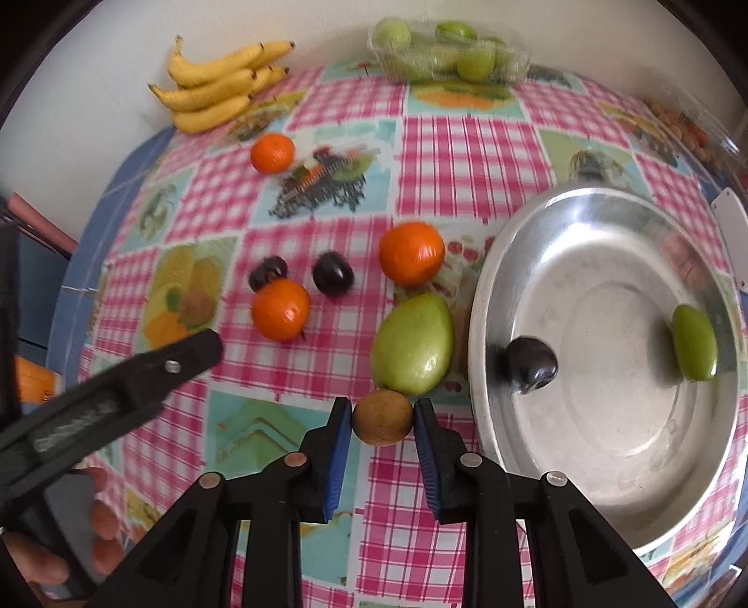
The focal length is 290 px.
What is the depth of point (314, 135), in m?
0.23
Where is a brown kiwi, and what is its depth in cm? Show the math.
Position in the image: (382, 417)
Endpoints: (383, 389), (383, 446)
Apparent size = 446 - 389 = 57 px
True size ≈ 2.4 cm
Depth = focal length × true size / apparent size = 290 × 2.4 / 57 = 12.2 cm
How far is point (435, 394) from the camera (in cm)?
15.1
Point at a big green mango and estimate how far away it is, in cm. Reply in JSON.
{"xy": [414, 344], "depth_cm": 12.8}
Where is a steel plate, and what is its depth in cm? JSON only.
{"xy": [608, 449], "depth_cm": 12.0}
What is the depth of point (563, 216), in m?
0.14
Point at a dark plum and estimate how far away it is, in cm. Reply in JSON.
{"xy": [532, 366], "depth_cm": 12.3}
